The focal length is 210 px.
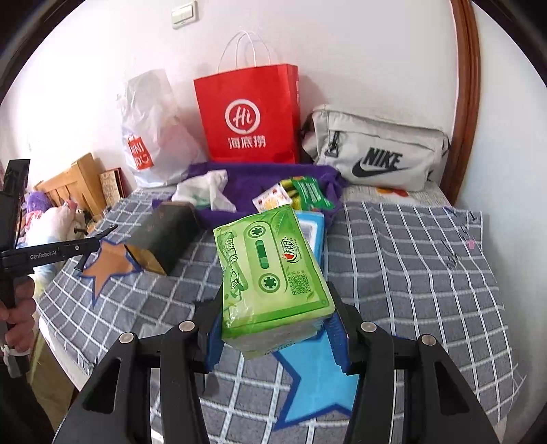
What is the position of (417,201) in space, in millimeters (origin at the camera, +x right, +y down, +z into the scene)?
(321, -71, 404)

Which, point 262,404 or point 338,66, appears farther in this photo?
point 338,66

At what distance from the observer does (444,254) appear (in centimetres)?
28.4

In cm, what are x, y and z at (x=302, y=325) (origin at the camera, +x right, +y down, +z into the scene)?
(1.1, 4.3, 9.0)

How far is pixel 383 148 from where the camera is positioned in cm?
39.2

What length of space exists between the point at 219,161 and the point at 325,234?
35.4 cm

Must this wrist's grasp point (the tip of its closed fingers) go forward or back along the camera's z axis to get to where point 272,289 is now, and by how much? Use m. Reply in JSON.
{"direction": "back", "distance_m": 0.034}

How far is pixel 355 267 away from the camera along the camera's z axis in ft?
0.94

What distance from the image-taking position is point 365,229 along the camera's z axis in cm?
34.2

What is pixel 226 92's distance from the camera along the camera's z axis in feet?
1.28

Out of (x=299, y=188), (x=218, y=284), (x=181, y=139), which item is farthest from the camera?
(x=181, y=139)

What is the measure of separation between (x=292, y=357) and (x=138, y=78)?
0.59 metres

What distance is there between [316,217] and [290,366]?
194 mm

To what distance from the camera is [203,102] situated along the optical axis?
1.363 ft

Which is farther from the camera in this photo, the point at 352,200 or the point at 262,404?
the point at 352,200

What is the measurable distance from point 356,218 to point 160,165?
47.6 cm

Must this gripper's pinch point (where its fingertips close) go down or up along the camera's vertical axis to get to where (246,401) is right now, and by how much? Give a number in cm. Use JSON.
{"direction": "down", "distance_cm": 14.0}

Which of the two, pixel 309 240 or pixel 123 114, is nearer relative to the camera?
pixel 309 240

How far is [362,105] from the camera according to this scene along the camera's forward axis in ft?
1.50

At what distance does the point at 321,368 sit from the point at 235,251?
16.9cm

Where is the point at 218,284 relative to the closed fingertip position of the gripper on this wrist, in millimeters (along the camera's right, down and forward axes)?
(-85, 37, 154)

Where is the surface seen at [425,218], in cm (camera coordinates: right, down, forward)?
(30.6, -3.0, 35.9)

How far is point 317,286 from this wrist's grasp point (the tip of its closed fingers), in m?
0.04

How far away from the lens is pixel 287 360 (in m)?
0.20

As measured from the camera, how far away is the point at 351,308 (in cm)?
8.9

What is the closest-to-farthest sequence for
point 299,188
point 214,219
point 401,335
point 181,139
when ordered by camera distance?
point 401,335 < point 214,219 < point 299,188 < point 181,139

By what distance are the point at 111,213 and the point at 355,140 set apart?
65.3 cm
